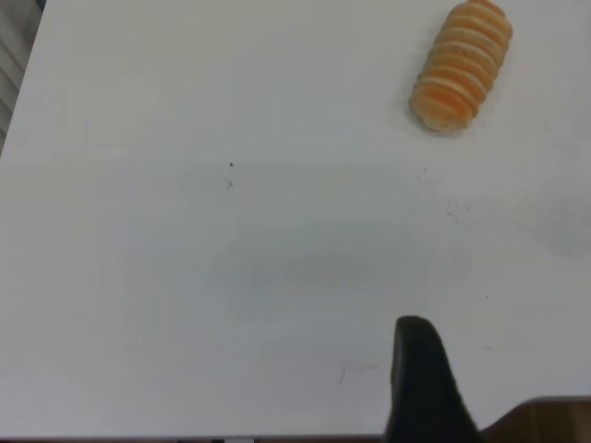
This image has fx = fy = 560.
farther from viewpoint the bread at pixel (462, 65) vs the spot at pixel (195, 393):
the bread at pixel (462, 65)
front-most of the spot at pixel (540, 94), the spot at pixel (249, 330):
the spot at pixel (249, 330)
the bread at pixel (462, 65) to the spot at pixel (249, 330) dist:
11.5 in
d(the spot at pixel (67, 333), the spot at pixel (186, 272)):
4.0 in
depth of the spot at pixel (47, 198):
19.8 in
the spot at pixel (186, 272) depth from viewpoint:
18.4 in
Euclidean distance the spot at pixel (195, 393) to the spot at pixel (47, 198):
8.8 in
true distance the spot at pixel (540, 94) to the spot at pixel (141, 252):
15.3 in
